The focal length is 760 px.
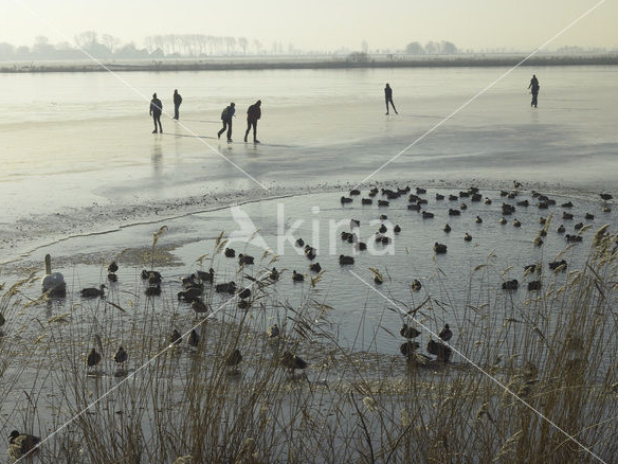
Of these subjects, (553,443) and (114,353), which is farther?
(114,353)

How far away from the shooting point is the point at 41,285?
9.48 m

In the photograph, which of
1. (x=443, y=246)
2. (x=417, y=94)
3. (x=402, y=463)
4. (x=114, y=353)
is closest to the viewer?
(x=402, y=463)

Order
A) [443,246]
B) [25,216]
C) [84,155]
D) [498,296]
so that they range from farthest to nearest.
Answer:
[84,155], [25,216], [443,246], [498,296]

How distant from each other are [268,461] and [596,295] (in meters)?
5.34

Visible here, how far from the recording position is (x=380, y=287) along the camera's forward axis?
9515 mm

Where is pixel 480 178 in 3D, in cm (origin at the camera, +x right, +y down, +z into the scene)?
(405, -126, 1781)

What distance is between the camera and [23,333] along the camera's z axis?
790 centimetres

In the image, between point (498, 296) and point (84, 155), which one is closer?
point (498, 296)

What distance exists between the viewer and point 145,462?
4.86 metres

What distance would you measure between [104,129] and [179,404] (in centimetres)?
2687

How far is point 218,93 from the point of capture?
55495 millimetres

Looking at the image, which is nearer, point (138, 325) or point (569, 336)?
point (569, 336)

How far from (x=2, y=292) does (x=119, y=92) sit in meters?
53.6

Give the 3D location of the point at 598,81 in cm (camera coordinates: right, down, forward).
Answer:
(2464, -1284, 6426)

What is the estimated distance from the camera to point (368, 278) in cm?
1000

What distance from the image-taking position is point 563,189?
1630cm

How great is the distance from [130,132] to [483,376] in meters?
25.8

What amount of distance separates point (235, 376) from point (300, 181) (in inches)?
448

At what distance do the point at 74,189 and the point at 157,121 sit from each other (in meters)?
13.4

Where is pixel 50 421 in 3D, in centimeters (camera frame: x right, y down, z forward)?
(-195, 143, 571)

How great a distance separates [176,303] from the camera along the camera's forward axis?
29.1 ft

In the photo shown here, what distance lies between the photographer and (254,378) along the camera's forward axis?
4877 mm
